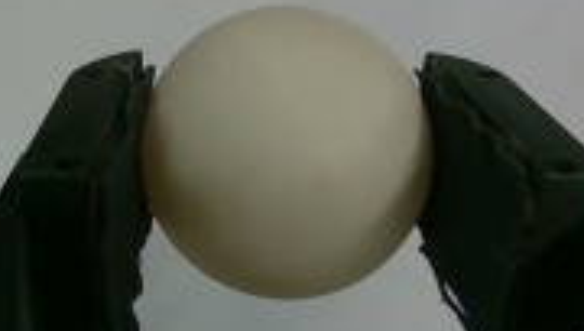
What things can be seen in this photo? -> An off-white ball, two dark gripper fingers and a plain pale grey background are in view.
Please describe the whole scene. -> Two dark gripper fingers, one on the left and one on the right, hold a smooth off-white ball between them. The inner faces of the fingers have rough, ragged edges. The background is plain and pale grey.
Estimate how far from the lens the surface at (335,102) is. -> Approximately 3.4 inches.
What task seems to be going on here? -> Gripping a ball
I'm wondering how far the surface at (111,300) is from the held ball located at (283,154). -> Approximately 1.0 inches.
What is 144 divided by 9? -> 144 divided by 9 is 16.
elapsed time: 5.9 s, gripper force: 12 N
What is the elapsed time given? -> 5.9 s
